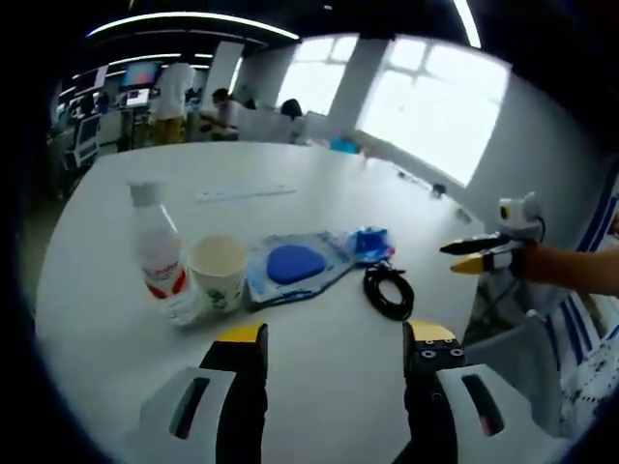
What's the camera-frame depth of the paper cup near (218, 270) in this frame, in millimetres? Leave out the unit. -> 209
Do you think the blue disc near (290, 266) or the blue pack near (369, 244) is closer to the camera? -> blue disc
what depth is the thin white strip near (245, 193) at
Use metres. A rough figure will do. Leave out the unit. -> 0.49
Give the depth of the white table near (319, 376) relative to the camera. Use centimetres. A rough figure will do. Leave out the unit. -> 20
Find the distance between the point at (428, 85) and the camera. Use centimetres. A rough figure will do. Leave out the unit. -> 179
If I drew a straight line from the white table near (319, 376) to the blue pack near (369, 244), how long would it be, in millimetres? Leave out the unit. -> 310
